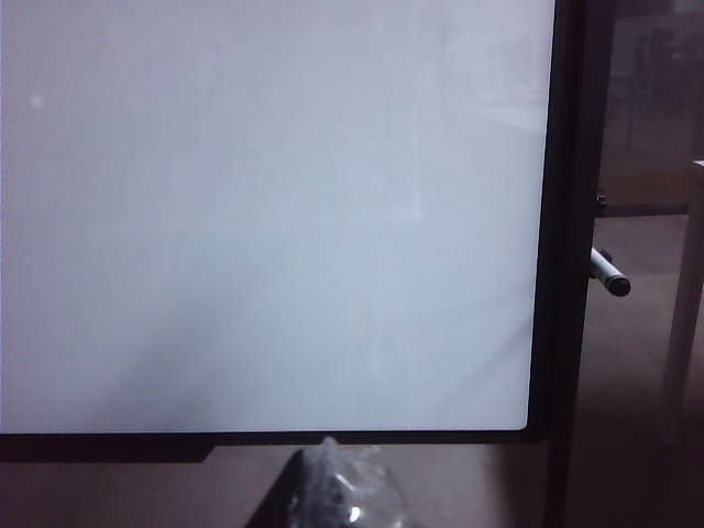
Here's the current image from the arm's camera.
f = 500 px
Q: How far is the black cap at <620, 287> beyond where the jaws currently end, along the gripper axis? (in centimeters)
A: Approximately 25.1 centimeters.
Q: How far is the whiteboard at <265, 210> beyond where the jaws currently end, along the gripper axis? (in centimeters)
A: Approximately 31.6 centimeters.
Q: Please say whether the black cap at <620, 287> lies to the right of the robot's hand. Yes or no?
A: Yes
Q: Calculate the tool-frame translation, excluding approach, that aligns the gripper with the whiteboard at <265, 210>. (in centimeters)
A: To center the whiteboard at <265, 210> on the tool axis, the gripper moves 7.5 centimeters to the left and 10.0 centimeters down.
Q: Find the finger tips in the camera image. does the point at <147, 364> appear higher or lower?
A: In the camera image, the point at <147, 364> appears higher than the finger tips.
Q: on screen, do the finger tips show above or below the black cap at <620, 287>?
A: The finger tips appear below the black cap at <620, 287> in the 2D image.
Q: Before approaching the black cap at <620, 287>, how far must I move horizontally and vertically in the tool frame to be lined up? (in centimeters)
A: The in-plane displacement from the gripper axis to the black cap at <620, 287> amounts to 19.9 centimeters to the right and 13.0 centimeters down.
